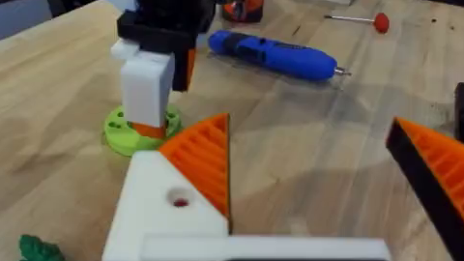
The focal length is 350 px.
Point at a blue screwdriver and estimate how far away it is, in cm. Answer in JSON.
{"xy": [303, 62], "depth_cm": 51.3}
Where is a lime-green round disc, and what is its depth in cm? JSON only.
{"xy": [127, 142], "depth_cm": 38.5}
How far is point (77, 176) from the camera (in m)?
0.369
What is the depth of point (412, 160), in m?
0.174
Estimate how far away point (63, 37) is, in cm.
61.5
